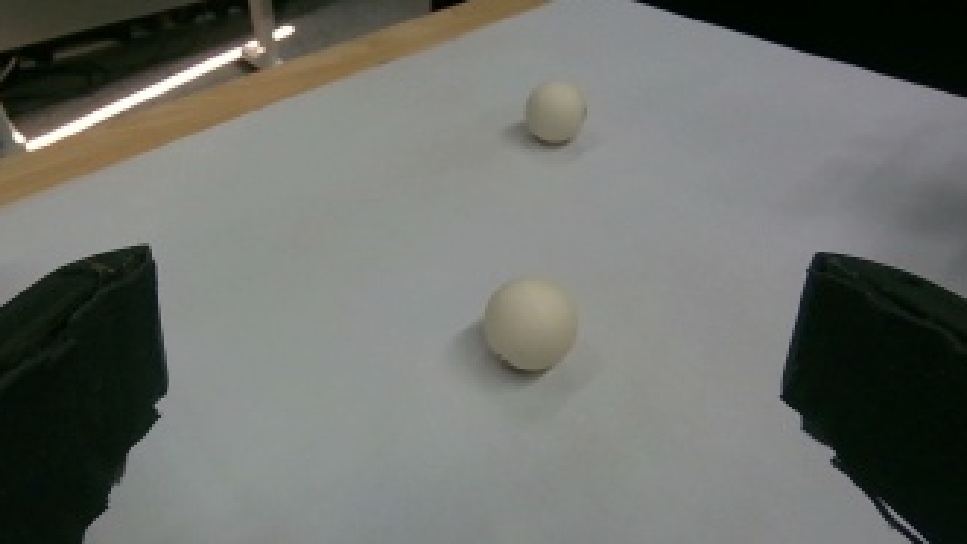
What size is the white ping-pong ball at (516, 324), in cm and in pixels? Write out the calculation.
True size ≈ 3.9 cm
Edges: (483, 324), (576, 324)
Size in the image = 576 - 483 = 93 px
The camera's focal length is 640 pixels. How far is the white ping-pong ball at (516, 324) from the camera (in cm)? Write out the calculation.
Depth = focal length × true size / size in the image = 640 × 3.9 / 93 = 26.8 cm
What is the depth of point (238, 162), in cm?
41.1
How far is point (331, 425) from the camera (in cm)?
25.9
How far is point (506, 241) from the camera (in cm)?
35.0
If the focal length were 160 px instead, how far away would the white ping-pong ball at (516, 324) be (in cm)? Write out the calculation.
Depth = focal length × true size / size in the image = 160 × 3.9 / 93 = 6.7 cm
